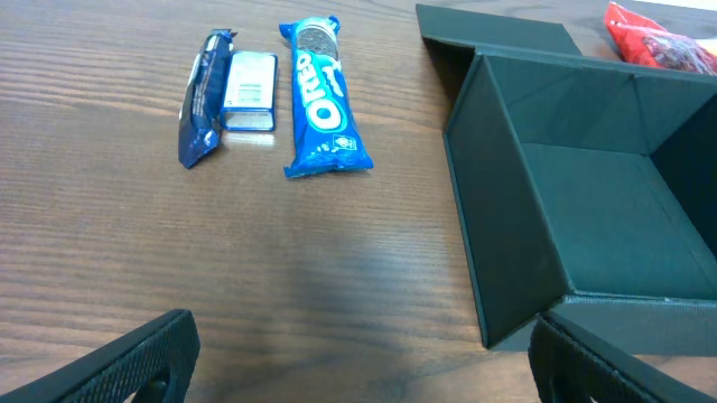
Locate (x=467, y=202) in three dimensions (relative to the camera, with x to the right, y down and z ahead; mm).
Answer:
(75, 0, 256)

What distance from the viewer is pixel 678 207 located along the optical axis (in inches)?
11.55

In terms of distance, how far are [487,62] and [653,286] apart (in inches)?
7.47

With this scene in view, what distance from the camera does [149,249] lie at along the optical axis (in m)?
0.217

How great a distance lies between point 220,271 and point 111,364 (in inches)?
6.10

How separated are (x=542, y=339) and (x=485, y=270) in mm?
134

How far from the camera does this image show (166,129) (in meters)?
0.277

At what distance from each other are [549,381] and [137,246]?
223 millimetres

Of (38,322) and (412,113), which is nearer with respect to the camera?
(38,322)

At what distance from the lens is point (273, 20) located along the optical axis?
1.283 ft

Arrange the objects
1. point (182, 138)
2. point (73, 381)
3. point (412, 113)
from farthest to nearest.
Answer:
point (412, 113) → point (182, 138) → point (73, 381)

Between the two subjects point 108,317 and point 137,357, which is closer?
point 137,357

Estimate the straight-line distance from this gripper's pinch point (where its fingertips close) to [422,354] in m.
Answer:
0.124

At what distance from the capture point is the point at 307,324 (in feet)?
0.668

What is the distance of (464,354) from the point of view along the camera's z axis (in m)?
0.205

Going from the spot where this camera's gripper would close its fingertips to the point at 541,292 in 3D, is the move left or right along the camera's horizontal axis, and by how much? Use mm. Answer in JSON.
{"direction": "right", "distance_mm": 81}

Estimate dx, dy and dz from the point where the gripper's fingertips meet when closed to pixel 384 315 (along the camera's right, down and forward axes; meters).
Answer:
(0.015, 0.032, 0.117)

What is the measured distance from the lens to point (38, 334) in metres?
0.183

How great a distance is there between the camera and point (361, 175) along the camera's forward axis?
0.275m

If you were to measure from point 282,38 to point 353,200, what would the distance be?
0.215 metres

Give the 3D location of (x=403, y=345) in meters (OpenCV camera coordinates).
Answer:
(0.024, 0.080, 0.204)

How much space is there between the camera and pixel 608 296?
14.6cm

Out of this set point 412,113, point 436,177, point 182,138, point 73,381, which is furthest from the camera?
point 412,113

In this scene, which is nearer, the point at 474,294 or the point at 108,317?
the point at 108,317

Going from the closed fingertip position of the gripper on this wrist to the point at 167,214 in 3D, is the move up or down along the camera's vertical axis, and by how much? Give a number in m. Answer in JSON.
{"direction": "up", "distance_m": 0.026}

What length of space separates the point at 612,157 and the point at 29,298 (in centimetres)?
42.8

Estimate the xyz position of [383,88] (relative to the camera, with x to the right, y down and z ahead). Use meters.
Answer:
(0.021, -0.107, 0.344)
